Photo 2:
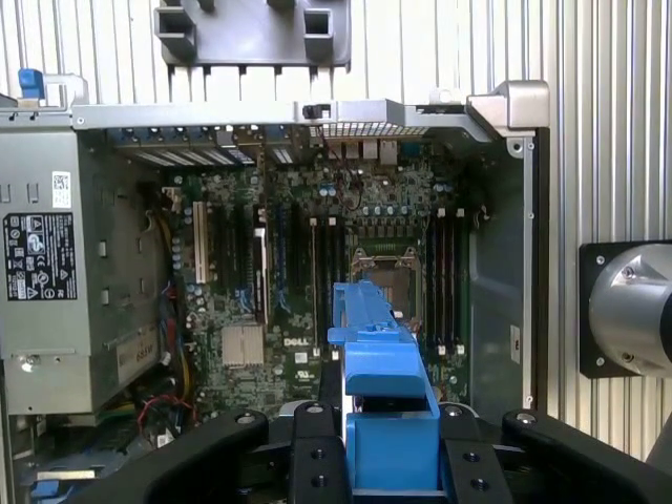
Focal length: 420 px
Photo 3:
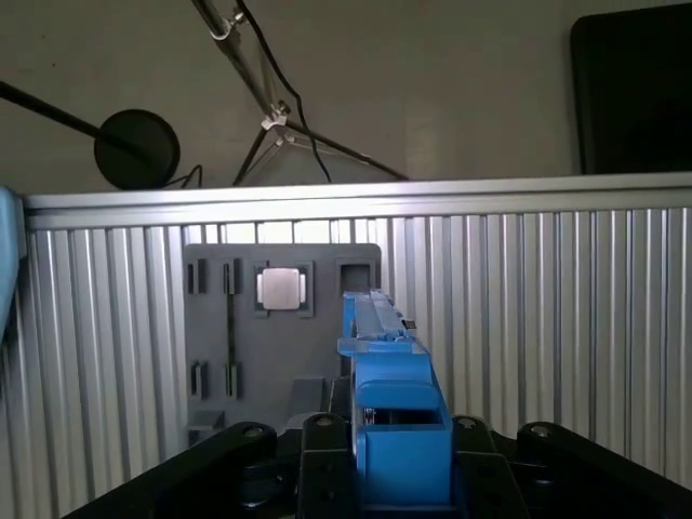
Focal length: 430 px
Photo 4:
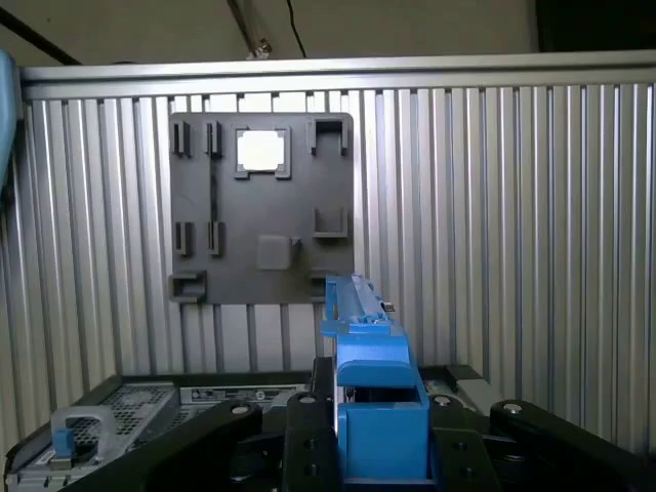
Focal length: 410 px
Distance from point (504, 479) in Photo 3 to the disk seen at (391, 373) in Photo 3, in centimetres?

4.1 centimeters.

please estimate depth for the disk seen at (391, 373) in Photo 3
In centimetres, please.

11.8 centimeters.

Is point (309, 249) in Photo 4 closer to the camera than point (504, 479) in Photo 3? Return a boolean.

False

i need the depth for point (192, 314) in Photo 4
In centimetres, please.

47.2 centimeters.

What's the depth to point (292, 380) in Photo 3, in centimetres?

45.5 centimeters.

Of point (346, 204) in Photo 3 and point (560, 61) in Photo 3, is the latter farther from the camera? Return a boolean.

True

